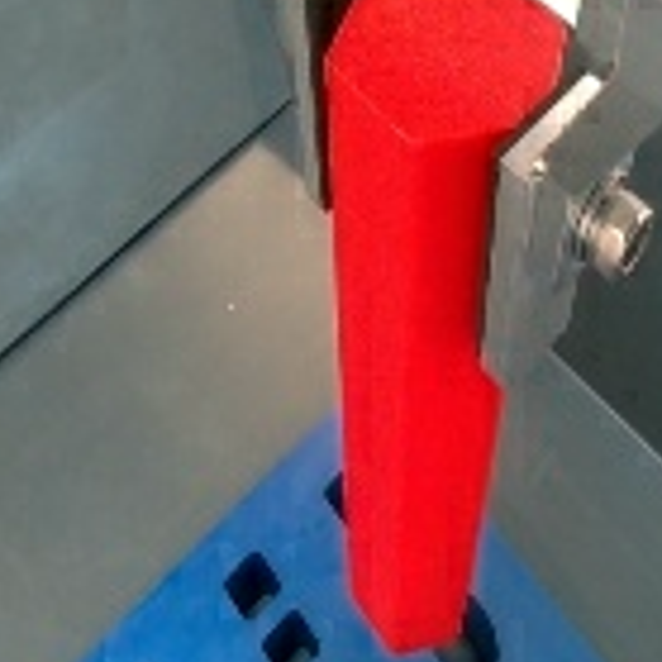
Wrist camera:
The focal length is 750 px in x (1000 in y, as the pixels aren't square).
Out of the spot at pixel [216, 250] and the spot at pixel [459, 359], which is closer in?
the spot at pixel [459, 359]
The spot at pixel [59, 16] is how far from the camera?
~53 cm
Is the distance from the camera to the spot at pixel [140, 240] smaller than the distance from the camera to the spot at pixel [235, 621]?
nope
Camera distance of the spot at pixel [216, 116]?
~58 cm
Is the spot at pixel [97, 650] out past 27 cm from the camera?
yep
How far apart are the spot at pixel [235, 621] and the spot at pixel [216, 250] in real space, point to point?
~23 cm
